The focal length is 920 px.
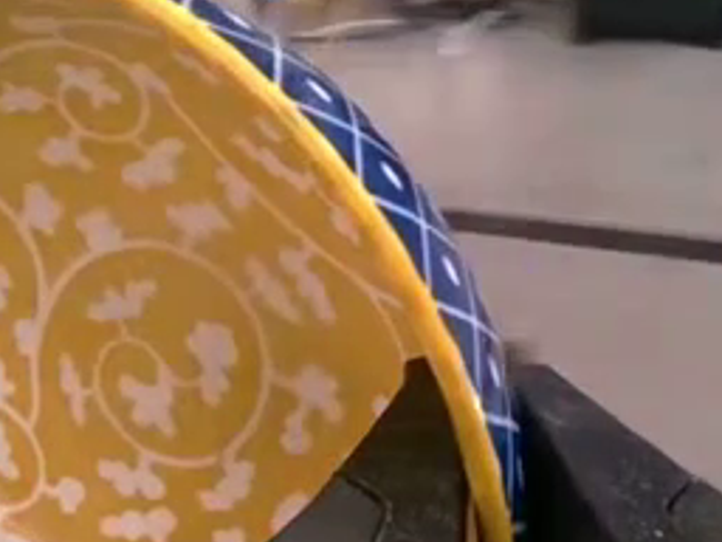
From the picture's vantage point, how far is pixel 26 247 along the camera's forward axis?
0.120 m

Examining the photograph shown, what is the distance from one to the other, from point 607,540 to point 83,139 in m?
0.078

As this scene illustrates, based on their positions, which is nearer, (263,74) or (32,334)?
(263,74)

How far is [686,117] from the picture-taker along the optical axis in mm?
2116

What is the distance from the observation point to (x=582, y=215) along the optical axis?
187.6 centimetres

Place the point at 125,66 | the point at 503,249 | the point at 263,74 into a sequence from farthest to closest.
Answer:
the point at 503,249 → the point at 125,66 → the point at 263,74

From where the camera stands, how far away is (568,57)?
2.449 metres

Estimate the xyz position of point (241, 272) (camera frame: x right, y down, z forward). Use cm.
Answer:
(-1.5, 0.0, 11.5)

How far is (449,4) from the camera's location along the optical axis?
2.781 meters

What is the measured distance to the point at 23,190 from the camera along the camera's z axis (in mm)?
118

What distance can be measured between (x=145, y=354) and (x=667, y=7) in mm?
2526

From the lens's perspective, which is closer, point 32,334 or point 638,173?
point 32,334

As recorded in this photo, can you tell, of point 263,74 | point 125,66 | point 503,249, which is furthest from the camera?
point 503,249

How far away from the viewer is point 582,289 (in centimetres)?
169.6

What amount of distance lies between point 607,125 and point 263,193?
7.015ft

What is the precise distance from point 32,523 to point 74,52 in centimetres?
6.4

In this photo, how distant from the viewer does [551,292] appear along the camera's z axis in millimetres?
1705

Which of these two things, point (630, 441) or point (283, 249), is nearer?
point (630, 441)

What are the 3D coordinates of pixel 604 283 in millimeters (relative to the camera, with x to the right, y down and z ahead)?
(459, 23, 1699)

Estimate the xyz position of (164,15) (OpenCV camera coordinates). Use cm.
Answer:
(-1.7, -2.2, 7.9)

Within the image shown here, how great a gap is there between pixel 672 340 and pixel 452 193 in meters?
0.641

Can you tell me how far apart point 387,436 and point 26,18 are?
6.2 cm

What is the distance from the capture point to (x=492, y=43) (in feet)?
8.491
